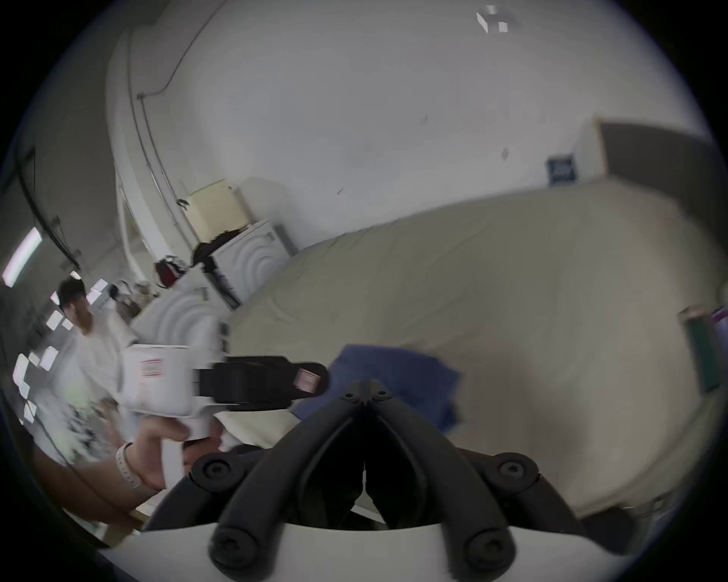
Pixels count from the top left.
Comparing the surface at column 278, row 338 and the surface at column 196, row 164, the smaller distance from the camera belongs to the surface at column 278, row 338.
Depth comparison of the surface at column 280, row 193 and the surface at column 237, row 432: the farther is the surface at column 280, row 193.
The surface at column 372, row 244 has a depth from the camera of 915 mm.
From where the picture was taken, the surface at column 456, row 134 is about 823 mm away.
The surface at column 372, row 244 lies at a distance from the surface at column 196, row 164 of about 2185 mm.
